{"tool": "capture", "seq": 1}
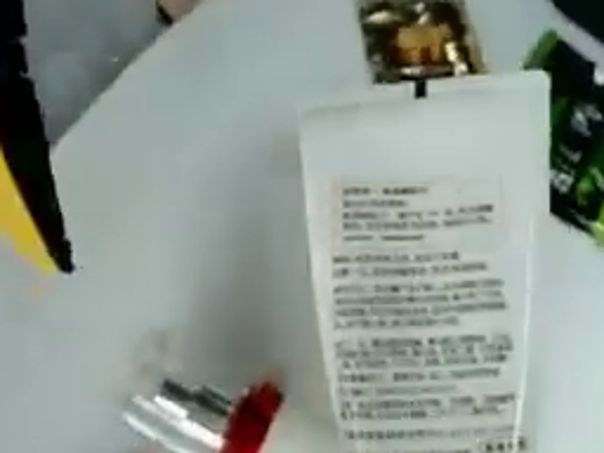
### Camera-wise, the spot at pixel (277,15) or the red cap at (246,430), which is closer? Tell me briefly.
It's the red cap at (246,430).

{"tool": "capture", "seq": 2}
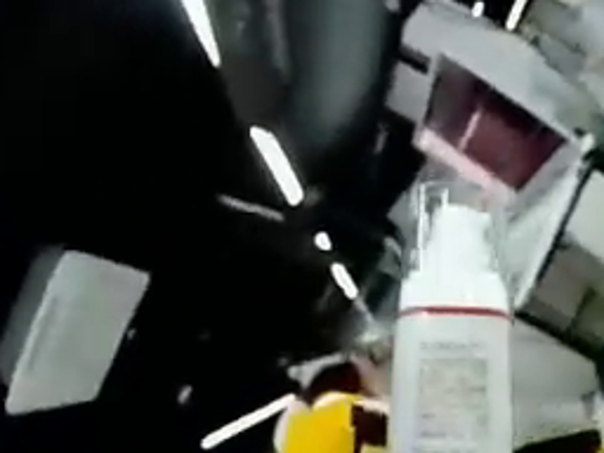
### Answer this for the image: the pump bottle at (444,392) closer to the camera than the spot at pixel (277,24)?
Yep

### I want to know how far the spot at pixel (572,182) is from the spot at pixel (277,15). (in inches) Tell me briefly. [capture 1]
Somewhere around 6.9 inches.

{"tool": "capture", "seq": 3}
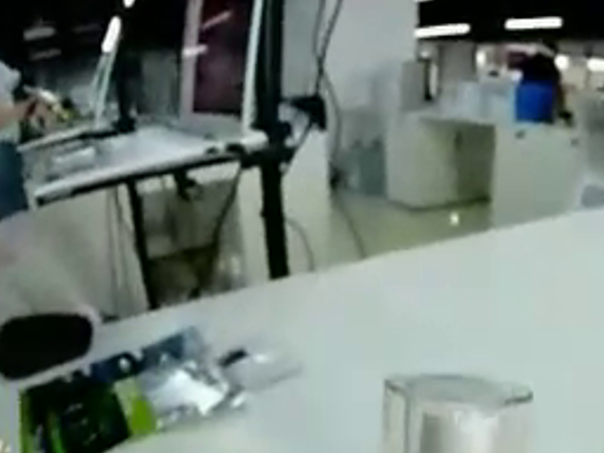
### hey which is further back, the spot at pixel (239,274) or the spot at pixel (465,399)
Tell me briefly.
The spot at pixel (239,274), it's more distant.

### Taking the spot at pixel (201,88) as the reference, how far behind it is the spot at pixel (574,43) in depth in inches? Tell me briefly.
by 122.4 inches

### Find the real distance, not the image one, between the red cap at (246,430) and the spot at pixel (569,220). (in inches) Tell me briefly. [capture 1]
Somewhere around 7.1 inches.

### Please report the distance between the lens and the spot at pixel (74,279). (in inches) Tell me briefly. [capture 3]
Estimated at 56.8 inches.

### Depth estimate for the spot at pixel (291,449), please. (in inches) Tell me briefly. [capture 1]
About 7.2 inches.

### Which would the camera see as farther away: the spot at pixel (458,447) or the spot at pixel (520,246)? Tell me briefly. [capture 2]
That's the spot at pixel (520,246).

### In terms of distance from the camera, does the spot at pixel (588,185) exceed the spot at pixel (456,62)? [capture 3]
Nope

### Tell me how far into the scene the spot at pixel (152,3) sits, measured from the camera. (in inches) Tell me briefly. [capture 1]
I'd estimate 9.6 inches.

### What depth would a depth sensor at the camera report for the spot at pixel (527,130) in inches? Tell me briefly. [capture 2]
25.0 inches, roughly.

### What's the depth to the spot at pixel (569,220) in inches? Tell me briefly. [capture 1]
Looks like 8.7 inches.

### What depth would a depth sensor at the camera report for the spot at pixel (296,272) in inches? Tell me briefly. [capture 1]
8.1 inches or so.

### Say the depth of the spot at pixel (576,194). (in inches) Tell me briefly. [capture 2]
It's about 22.2 inches away.

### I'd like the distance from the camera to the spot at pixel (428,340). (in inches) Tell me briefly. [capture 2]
I'd say 4.1 inches.

